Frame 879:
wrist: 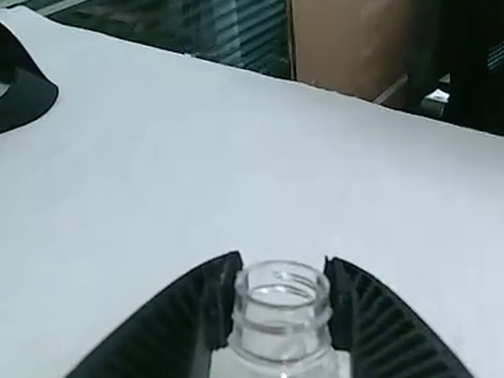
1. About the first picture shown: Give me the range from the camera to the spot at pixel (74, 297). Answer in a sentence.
The estimated depth of the spot at pixel (74, 297) from the camera is 31.0 cm.
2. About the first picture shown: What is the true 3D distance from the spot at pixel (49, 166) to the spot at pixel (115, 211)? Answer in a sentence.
Between the spot at pixel (49, 166) and the spot at pixel (115, 211), the distance is 8.6 cm.
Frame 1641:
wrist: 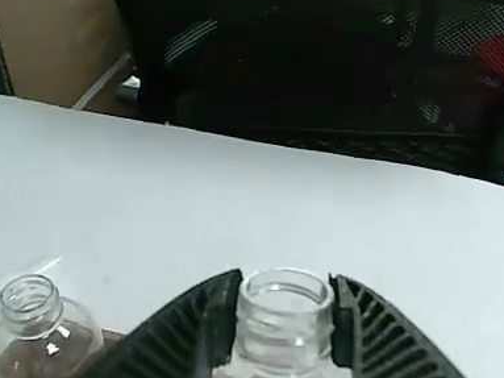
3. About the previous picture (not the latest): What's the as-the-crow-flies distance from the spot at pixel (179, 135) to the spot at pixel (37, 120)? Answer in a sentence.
The estimated distance from the spot at pixel (37, 120) to the spot at pixel (179, 135) is 12.5 cm.
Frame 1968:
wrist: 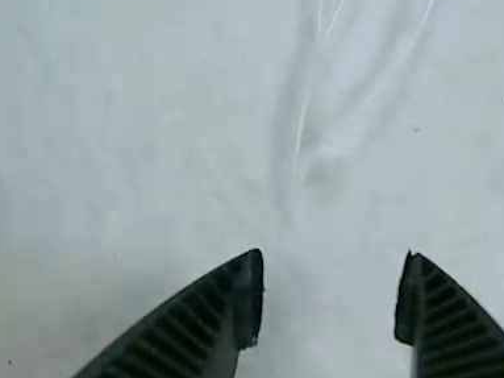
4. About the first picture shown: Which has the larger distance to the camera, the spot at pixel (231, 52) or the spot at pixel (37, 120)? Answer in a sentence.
Between the spot at pixel (231, 52) and the spot at pixel (37, 120), the object deeper in the scene is the spot at pixel (231, 52).
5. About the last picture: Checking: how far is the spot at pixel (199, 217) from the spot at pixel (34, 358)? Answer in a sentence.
Between the spot at pixel (199, 217) and the spot at pixel (34, 358), the distance is 6.6 cm.
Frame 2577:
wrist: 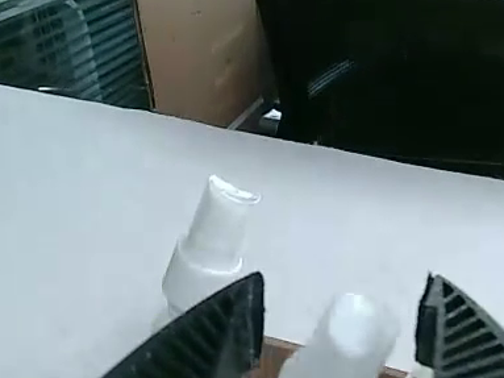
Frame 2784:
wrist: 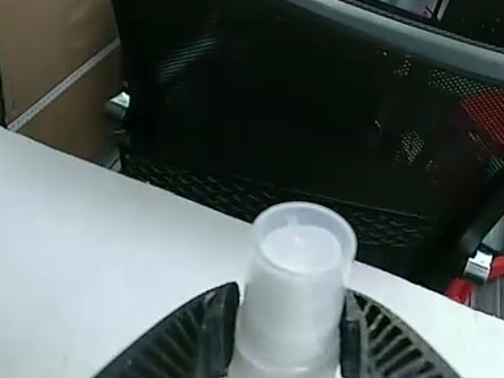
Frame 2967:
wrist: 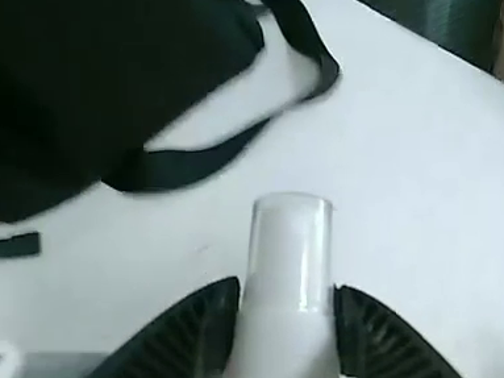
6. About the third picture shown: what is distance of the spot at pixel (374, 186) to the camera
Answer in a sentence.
The estimated depth of the spot at pixel (374, 186) from the camera is 18.7 cm.
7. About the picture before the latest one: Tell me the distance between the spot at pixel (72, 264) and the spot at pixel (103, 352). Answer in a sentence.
The vector from the spot at pixel (72, 264) to the spot at pixel (103, 352) has a length of 7.7 cm.
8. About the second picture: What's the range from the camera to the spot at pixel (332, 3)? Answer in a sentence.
The spot at pixel (332, 3) appears at a camera distance of 49.6 cm.
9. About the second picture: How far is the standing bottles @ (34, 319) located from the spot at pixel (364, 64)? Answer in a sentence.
The spot at pixel (364, 64) lies at a distance from the standing bottles @ (34, 319) of about 41.4 cm.
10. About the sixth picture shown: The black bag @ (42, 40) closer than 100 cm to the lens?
yes
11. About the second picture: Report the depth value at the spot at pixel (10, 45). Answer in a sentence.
The depth of the spot at pixel (10, 45) is 109.7 cm.
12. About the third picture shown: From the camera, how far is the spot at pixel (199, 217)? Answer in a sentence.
The spot at pixel (199, 217) sits 19.3 cm from the camera.
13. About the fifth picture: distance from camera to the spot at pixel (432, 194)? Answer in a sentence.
Judging by eye, the spot at pixel (432, 194) is 59.0 cm from the camera.
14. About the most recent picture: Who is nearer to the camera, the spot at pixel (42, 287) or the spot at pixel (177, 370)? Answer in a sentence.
The nearer to the camera, of the spot at pixel (42, 287) and the spot at pixel (177, 370), is the spot at pixel (177, 370).
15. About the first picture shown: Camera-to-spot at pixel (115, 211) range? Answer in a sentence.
Relative to the camera, the spot at pixel (115, 211) sits at a depth of 37.6 cm.
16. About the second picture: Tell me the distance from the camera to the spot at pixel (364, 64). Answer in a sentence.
The spot at pixel (364, 64) is at a depth of 54.2 cm.
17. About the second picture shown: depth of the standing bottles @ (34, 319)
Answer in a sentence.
From where the picture was taken, the standing bottles @ (34, 319) are about 20.0 cm away.
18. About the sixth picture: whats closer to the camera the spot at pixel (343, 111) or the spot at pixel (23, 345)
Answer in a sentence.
The nearer to the camera, of the spot at pixel (343, 111) and the spot at pixel (23, 345), is the spot at pixel (23, 345).
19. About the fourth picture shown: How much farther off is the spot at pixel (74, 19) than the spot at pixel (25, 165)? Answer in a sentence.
The depth gap between the spot at pixel (25, 165) and the farther spot at pixel (74, 19) is 61.0 cm.
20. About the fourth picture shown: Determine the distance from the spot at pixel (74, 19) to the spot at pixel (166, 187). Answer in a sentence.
Measured point to point, the spot at pixel (74, 19) and the spot at pixel (166, 187) are 74.9 cm apart.
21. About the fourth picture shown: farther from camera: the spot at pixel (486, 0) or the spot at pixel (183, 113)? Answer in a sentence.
Of the spot at pixel (486, 0) and the spot at pixel (183, 113), the one sitting further away is the spot at pixel (183, 113).
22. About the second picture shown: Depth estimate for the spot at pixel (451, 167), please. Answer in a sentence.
Looking through the camera, the spot at pixel (451, 167) is about 61.2 cm away.
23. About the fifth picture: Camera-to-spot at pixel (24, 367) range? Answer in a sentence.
The spot at pixel (24, 367) appears at a camera distance of 37.1 cm.
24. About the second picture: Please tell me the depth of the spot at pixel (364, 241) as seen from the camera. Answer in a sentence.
Seen from the camera, the spot at pixel (364, 241) lies at a depth of 41.2 cm.
